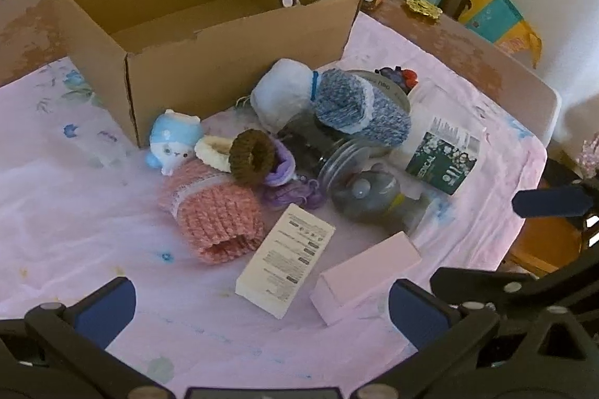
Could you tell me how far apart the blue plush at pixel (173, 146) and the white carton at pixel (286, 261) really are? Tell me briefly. My estimate is 130 millimetres.
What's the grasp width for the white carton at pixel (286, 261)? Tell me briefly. Around 41 millimetres across.
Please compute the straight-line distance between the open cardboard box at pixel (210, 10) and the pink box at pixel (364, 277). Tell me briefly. ~436 millimetres
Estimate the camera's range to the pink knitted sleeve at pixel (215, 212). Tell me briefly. I'd estimate 280 millimetres.
